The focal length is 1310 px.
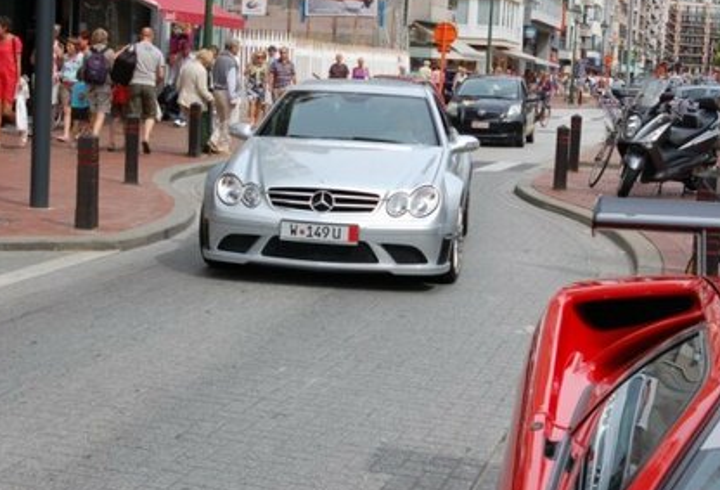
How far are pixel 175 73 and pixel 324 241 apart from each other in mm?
19968

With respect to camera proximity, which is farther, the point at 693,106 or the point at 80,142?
the point at 693,106

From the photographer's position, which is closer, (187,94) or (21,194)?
(21,194)

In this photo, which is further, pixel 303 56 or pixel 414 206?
pixel 303 56

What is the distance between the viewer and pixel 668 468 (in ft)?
7.42

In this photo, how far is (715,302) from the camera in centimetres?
320

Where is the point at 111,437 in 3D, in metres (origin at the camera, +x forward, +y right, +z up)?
(5.67, -1.07, -0.83)

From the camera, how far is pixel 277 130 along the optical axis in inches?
433

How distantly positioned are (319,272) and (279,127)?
1.41 metres

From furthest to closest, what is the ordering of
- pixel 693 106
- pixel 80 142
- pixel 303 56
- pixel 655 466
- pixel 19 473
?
1. pixel 303 56
2. pixel 693 106
3. pixel 80 142
4. pixel 19 473
5. pixel 655 466

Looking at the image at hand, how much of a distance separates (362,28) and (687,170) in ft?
143

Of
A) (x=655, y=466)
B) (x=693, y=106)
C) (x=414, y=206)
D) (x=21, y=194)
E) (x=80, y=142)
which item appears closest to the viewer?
(x=655, y=466)

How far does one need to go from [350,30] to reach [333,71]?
28.0 m

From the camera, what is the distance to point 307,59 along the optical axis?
41304 mm

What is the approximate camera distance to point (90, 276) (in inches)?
398

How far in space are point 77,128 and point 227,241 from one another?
14.5m

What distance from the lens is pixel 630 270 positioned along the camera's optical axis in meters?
11.7

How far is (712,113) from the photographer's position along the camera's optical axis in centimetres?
1707

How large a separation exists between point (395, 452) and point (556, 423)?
8.55 ft

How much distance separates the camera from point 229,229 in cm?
973

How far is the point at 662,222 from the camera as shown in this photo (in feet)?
12.1

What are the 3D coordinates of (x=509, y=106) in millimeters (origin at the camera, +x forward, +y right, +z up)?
(29957, 3412, 3157)

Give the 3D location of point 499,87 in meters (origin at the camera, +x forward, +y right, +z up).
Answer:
(30.89, 3.28, 3.70)
